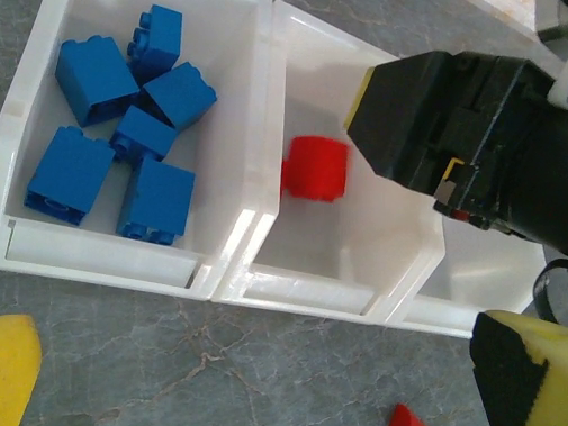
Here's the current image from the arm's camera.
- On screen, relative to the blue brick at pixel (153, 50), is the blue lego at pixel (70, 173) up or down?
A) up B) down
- B
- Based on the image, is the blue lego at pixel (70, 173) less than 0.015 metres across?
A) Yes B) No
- B
